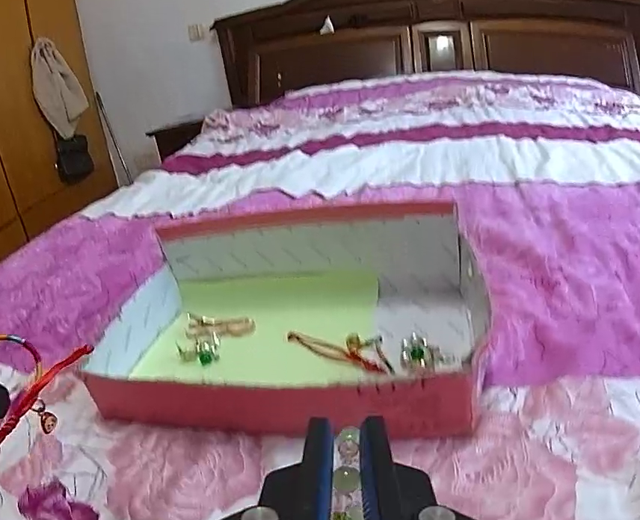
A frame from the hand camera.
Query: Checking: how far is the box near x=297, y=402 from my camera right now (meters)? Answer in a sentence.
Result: Relative to the camera, the box near x=297, y=402 sits at a depth of 0.248 m.
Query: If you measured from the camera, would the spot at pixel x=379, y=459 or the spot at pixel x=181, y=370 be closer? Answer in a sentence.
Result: The nearer to the camera, of the spot at pixel x=379, y=459 and the spot at pixel x=181, y=370, is the spot at pixel x=379, y=459.
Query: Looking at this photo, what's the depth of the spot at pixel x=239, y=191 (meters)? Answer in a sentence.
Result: The spot at pixel x=239, y=191 lies at roughly 0.783 m from the camera.
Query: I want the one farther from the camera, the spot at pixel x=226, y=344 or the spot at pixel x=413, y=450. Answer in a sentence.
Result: In this photo, of the spot at pixel x=226, y=344 and the spot at pixel x=413, y=450, the more distant one is the spot at pixel x=226, y=344.
